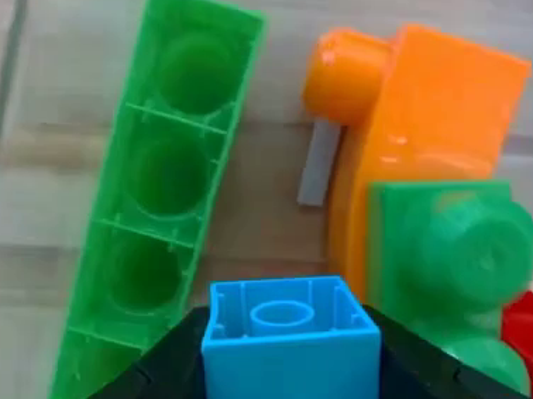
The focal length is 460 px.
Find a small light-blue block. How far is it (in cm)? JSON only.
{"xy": [291, 355], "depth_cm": 8.0}
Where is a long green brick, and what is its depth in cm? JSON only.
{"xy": [155, 199], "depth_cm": 13.0}
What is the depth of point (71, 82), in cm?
16.0
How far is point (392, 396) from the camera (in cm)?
7.8
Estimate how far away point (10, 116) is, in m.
0.162
